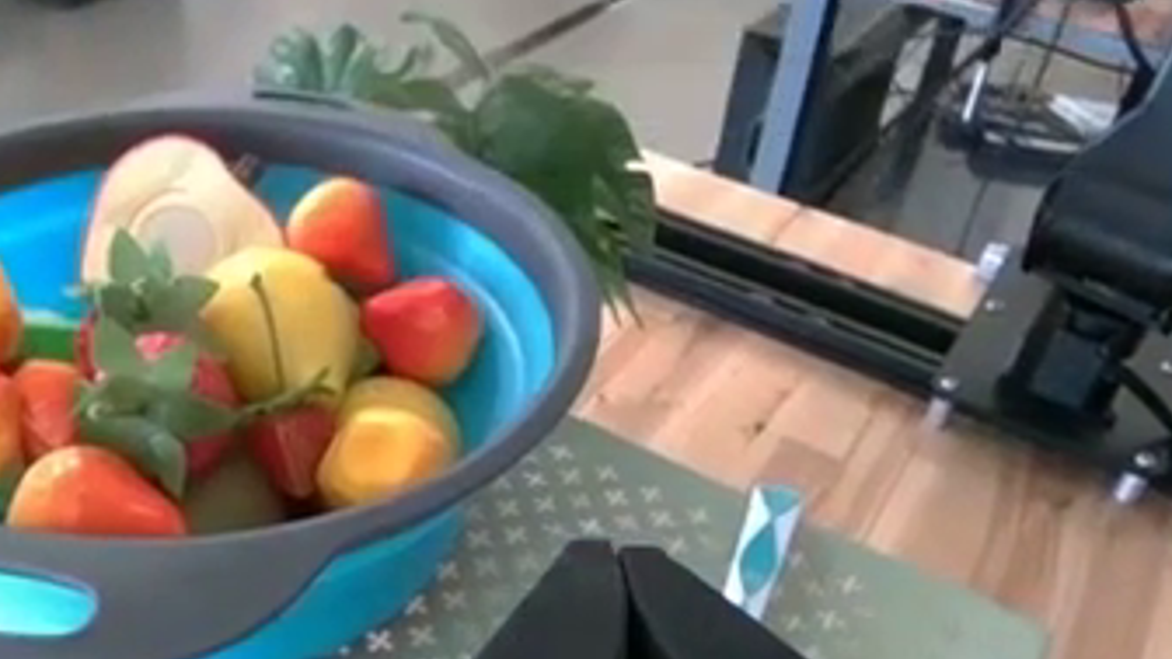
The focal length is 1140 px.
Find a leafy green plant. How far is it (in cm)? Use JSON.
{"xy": [493, 116], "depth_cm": 40.7}
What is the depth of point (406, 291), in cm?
31.5
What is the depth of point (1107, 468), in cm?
61.2
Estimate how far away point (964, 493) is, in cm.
60.2
